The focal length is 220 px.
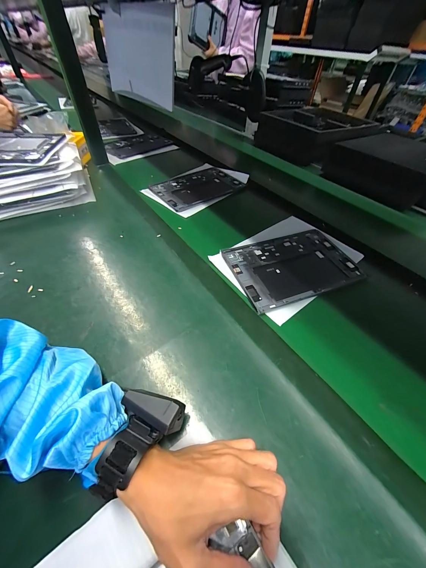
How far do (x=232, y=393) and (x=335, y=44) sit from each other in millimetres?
2813

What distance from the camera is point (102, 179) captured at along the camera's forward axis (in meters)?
0.691

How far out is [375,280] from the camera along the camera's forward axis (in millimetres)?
436

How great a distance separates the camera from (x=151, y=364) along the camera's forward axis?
0.317m

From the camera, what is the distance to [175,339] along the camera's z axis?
1.137 feet

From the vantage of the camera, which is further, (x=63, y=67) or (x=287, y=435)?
(x=63, y=67)

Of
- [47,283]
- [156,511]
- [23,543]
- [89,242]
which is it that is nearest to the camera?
[156,511]

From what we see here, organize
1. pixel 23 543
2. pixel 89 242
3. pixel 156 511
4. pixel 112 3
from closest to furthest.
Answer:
pixel 156 511
pixel 23 543
pixel 89 242
pixel 112 3

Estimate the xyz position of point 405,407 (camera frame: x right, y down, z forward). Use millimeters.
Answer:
(253, 162, 291)

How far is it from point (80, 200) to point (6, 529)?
0.617m

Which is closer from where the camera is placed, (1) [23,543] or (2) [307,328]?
(1) [23,543]

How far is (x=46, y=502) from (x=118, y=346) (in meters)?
0.173

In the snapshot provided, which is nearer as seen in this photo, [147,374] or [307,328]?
[147,374]

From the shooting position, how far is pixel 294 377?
0.310 meters

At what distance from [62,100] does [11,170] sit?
4.403 ft

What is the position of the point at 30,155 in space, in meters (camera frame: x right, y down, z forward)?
(-0.436, -0.306, 0.530)

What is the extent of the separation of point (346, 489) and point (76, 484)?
0.290 meters

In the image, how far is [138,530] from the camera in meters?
0.217

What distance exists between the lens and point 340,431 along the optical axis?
26.7 centimetres

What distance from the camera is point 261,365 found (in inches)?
12.55

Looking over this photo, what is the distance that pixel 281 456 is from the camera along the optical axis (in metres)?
0.256

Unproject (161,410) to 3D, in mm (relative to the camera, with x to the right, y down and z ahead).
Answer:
(-55, 137, 240)

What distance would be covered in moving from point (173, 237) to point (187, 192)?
0.225 metres
